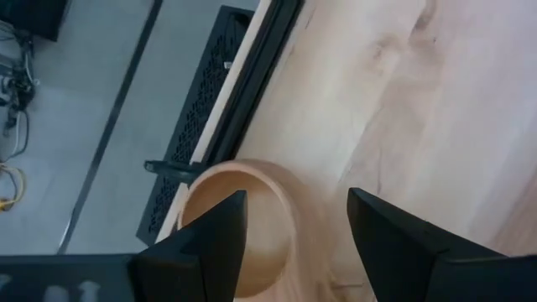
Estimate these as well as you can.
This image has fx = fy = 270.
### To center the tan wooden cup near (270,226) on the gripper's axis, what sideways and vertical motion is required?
Left: 11 millimeters and down: 82 millimeters.

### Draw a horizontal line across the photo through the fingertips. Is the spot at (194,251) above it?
No.

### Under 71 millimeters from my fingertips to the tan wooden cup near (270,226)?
No.

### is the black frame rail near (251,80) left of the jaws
Yes.

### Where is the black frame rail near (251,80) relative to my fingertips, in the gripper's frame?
Left: 29 millimeters, up: 34 millimeters and forward: 157 millimeters.

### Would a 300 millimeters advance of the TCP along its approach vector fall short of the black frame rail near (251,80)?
No.

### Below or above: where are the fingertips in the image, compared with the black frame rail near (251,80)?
Below.

